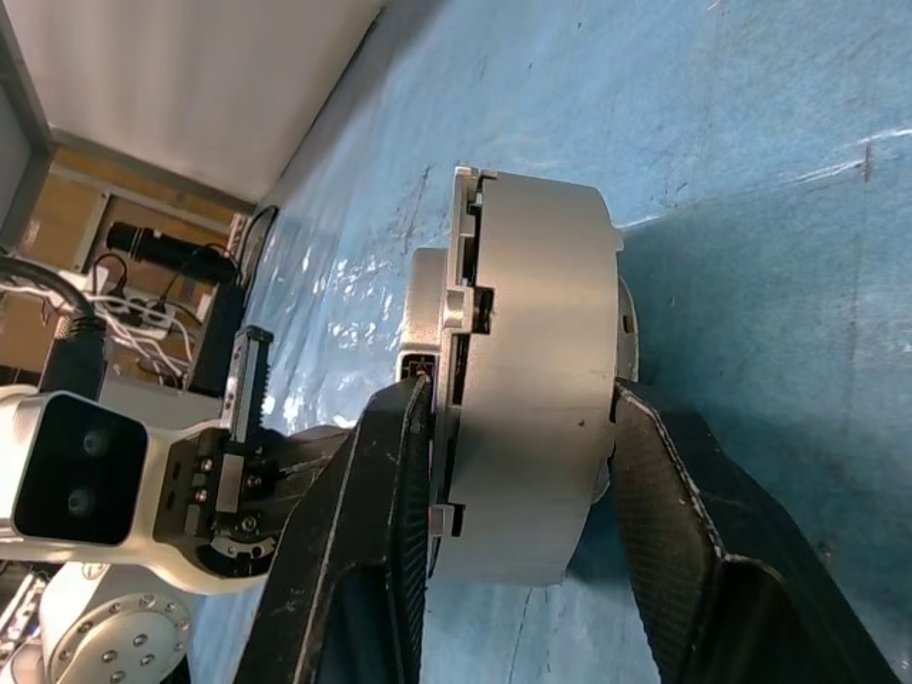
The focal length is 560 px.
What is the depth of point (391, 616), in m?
0.062
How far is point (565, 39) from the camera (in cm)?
21.3
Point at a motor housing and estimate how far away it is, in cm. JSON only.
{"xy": [536, 356], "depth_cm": 9.1}
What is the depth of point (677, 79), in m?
0.152
